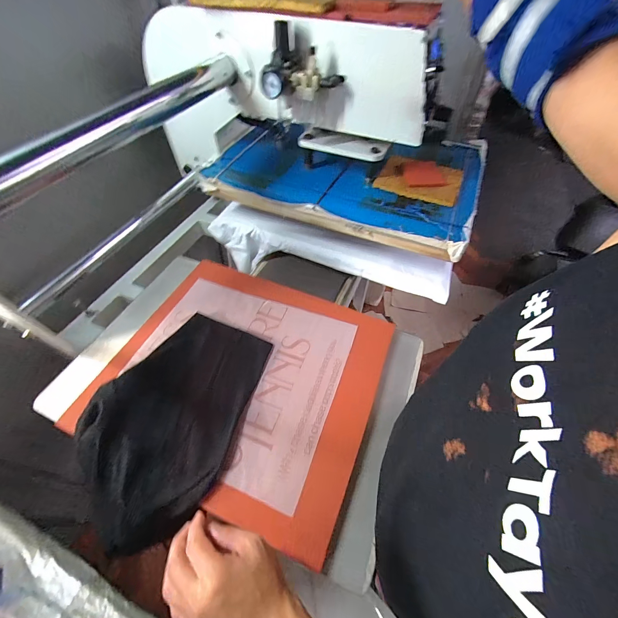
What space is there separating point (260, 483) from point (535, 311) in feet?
1.30

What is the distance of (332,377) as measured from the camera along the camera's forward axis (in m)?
0.50

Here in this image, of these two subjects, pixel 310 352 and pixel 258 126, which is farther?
pixel 258 126

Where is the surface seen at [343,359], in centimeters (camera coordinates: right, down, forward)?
(6.3, 9.1, 52.1)

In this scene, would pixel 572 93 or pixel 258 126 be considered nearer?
pixel 572 93

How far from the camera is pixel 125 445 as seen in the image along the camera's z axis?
0.42 m

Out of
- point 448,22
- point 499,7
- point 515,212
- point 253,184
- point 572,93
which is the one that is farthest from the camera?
point 515,212

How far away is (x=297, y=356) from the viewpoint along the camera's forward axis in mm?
528

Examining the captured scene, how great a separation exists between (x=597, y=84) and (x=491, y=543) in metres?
0.39

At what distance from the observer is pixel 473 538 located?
7.61 inches

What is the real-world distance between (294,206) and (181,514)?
22.67 inches

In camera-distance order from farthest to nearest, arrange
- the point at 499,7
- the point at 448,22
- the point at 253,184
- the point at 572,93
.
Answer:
the point at 253,184 > the point at 448,22 > the point at 499,7 > the point at 572,93

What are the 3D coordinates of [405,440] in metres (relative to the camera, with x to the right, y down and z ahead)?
(0.120, 0.163, 0.356)

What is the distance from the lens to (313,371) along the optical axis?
511 mm

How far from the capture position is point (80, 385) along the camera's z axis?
1.707 feet

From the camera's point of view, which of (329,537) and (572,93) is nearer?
(572,93)

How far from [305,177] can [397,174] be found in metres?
0.21

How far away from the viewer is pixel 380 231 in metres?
0.59

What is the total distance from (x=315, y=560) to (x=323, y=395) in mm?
211

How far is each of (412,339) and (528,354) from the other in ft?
1.14

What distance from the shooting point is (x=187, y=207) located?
0.92 metres

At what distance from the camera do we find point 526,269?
204.4 centimetres

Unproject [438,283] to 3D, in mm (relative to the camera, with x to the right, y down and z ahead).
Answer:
(296, -59, 659)
